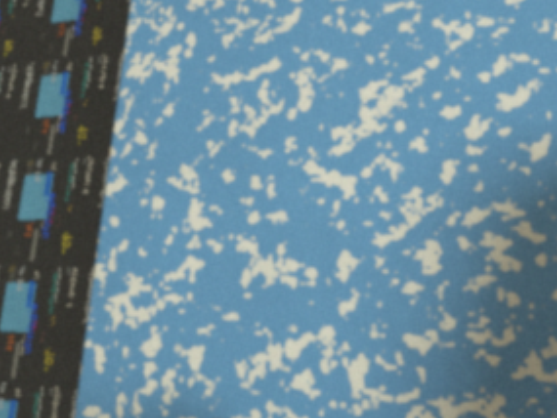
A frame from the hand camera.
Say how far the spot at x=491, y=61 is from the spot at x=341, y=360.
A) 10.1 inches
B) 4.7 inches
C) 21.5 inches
B
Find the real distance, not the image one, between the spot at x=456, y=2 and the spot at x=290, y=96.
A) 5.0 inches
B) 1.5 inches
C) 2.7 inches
C
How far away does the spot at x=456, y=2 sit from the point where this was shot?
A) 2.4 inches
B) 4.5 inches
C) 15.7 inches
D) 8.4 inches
D
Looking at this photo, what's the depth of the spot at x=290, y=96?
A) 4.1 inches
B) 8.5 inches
B
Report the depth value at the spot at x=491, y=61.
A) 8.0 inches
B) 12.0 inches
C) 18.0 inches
A
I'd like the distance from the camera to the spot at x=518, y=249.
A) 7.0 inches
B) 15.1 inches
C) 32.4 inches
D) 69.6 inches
A
